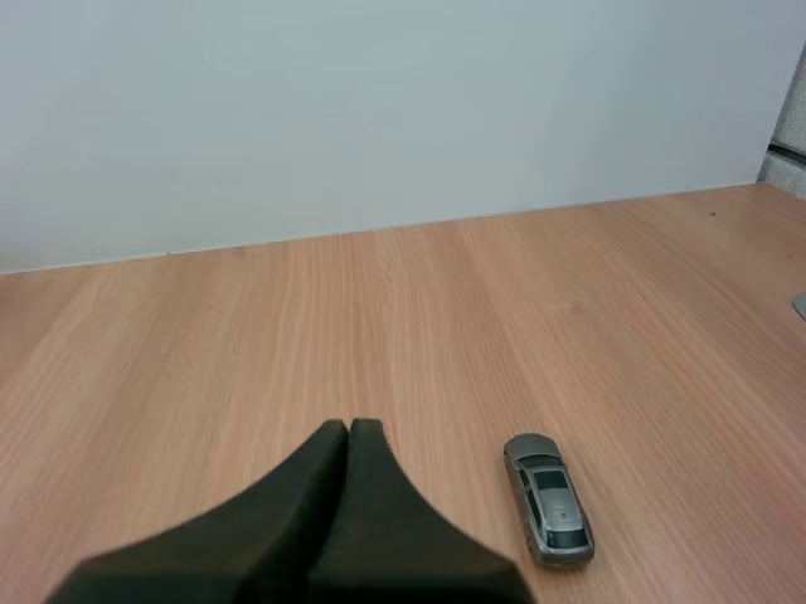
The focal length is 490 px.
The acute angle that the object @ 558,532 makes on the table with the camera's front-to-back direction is 1 deg.
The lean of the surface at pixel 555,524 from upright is 76 deg.
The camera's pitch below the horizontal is 35 deg.
